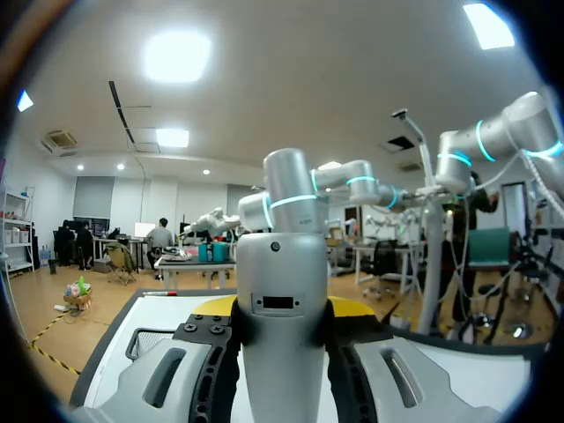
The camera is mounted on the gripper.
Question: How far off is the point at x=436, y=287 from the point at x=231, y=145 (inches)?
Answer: Around 141.9 inches, point to point.

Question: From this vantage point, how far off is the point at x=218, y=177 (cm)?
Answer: 475.2 centimeters.

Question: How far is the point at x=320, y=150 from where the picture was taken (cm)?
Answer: Approximately 346.7 centimeters.

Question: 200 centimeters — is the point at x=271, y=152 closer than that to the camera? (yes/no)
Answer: No

